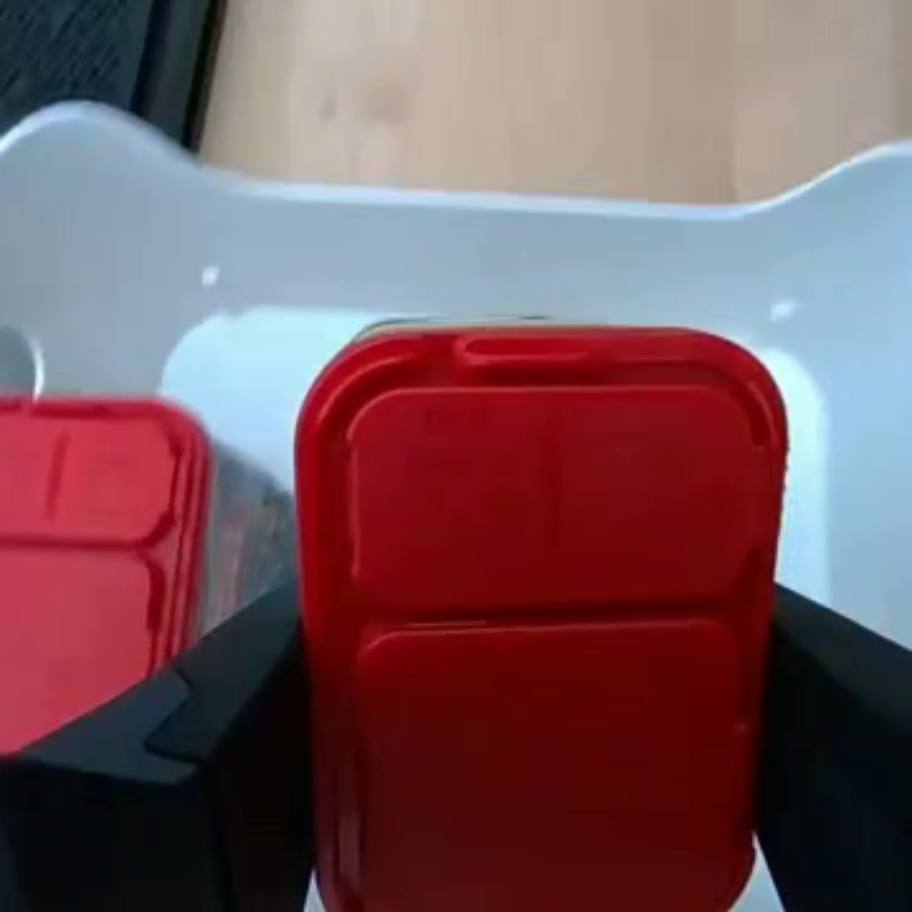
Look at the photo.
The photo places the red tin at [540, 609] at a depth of 8 cm.
